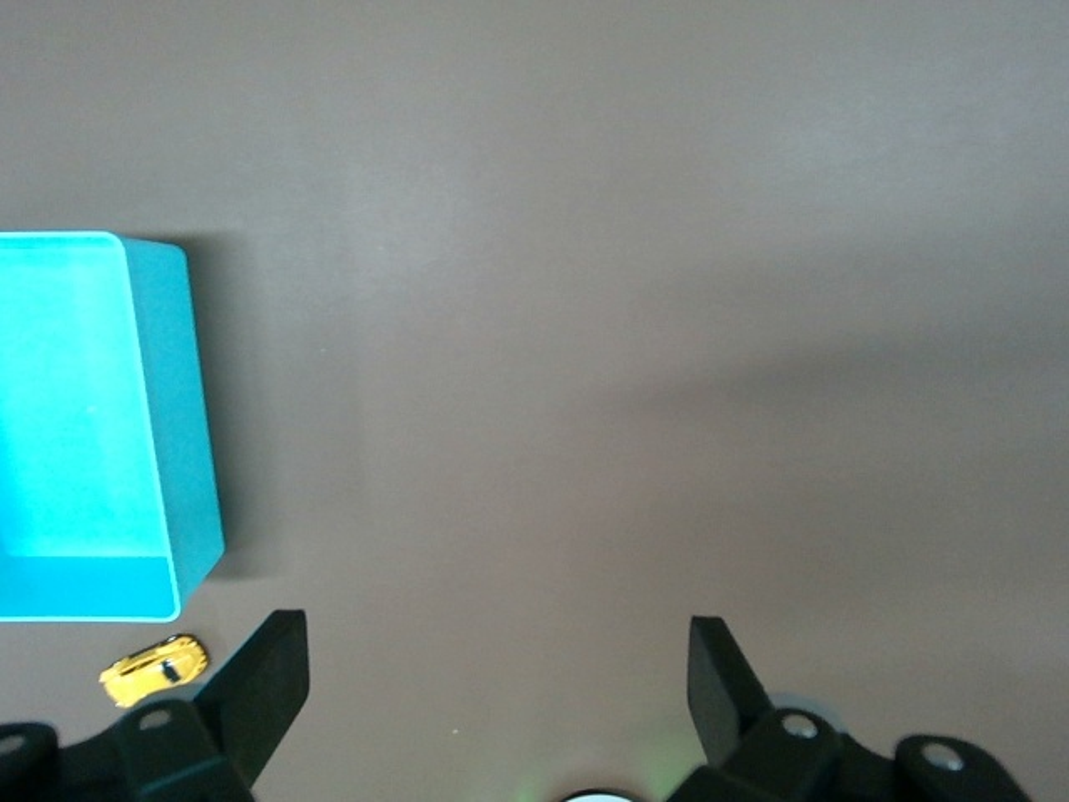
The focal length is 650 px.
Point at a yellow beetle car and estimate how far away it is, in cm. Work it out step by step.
Position in the image: (156, 670)
Endpoints: (106, 692), (204, 649)
Apparent size = √((204 - 106)² + (692 - 649)²) = 107 px
Real size ≈ 10.8 cm
Distance from the camera = focal length · real size / apparent size = 650 · 10.8 / 107 = 65.6 cm
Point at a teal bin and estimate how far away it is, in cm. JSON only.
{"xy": [192, 435], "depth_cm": 57.6}
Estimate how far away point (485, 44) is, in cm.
52.5
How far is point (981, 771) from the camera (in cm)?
9.2
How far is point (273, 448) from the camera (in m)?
0.61
